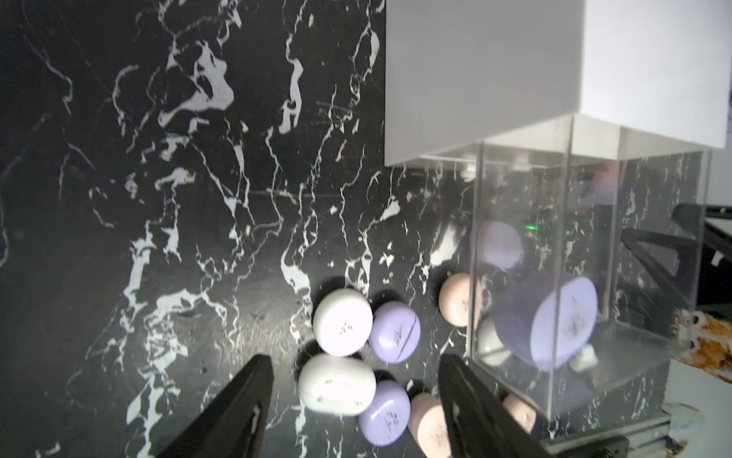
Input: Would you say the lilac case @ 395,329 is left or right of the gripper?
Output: right
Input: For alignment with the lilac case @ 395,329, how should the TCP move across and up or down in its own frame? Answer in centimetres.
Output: right: 3.2 / down: 8.8
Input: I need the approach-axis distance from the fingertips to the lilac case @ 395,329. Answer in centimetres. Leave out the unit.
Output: 9.6
